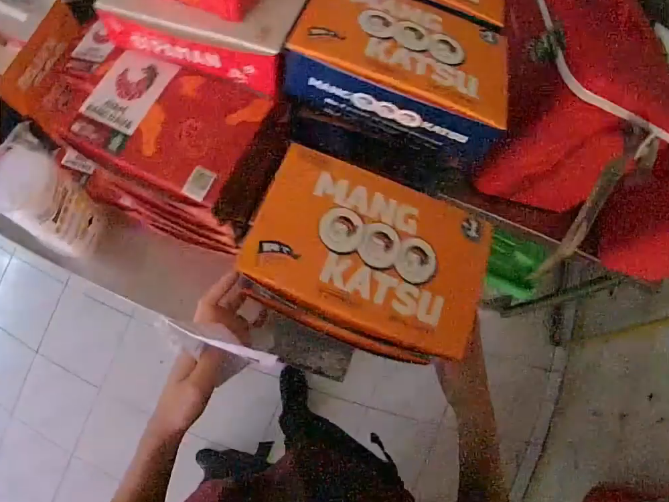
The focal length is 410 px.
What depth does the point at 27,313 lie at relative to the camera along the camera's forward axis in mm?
1276

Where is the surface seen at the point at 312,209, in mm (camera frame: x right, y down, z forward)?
(-15, -29, 286)

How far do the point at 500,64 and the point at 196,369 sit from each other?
34.6cm

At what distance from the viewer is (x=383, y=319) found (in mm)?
273

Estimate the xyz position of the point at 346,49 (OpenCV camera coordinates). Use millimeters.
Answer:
(14, -144, 275)

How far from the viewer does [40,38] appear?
397 mm

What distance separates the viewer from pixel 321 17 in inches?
11.07

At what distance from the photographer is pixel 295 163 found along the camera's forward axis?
0.978 ft

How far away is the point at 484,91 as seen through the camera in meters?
0.285

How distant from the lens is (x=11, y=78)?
0.381 metres

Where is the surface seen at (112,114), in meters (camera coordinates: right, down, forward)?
(-0.185, -0.115, 0.298)

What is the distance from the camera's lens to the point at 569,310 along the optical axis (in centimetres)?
148.5

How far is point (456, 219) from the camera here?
1.004ft
